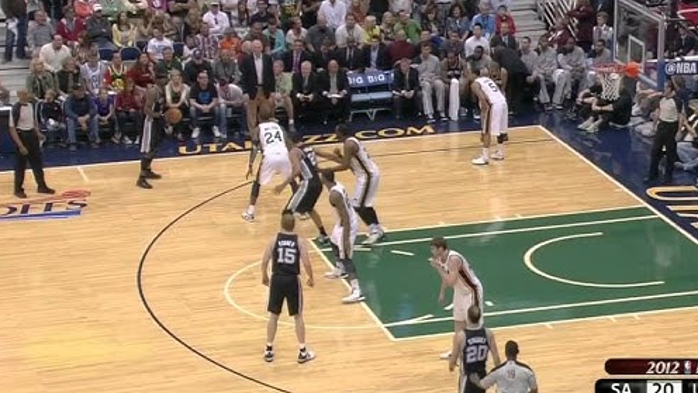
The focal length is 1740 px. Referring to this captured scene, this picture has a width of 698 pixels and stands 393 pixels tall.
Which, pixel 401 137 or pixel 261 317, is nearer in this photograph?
pixel 261 317

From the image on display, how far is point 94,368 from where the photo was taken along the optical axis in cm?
1937

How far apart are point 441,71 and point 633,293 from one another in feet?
30.9

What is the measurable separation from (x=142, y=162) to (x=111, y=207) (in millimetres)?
1256

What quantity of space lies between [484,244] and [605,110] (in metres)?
6.44

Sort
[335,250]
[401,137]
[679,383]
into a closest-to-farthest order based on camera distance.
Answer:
[679,383], [335,250], [401,137]

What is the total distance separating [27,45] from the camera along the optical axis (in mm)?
31037

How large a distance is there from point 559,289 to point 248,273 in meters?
3.94

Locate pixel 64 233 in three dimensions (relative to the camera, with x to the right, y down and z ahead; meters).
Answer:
(-3.93, 0.50, 24.13)

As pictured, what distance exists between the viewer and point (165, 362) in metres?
19.5

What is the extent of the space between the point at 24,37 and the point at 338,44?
18.5 ft

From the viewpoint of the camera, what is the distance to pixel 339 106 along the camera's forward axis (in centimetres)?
2978

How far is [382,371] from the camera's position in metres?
19.1

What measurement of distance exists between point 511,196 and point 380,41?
6.15 meters

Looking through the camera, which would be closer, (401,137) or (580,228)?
(580,228)

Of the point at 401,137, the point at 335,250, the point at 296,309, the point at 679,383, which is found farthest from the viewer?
the point at 401,137

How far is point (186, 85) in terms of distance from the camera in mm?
29052

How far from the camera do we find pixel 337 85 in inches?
1165

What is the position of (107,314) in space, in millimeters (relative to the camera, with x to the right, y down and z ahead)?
(-2890, 1416, 20948)

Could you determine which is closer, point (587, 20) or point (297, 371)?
point (297, 371)

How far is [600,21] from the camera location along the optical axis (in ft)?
101

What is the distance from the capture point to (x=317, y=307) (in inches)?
830

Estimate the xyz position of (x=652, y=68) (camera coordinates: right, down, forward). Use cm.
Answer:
(438, -185, 2511)
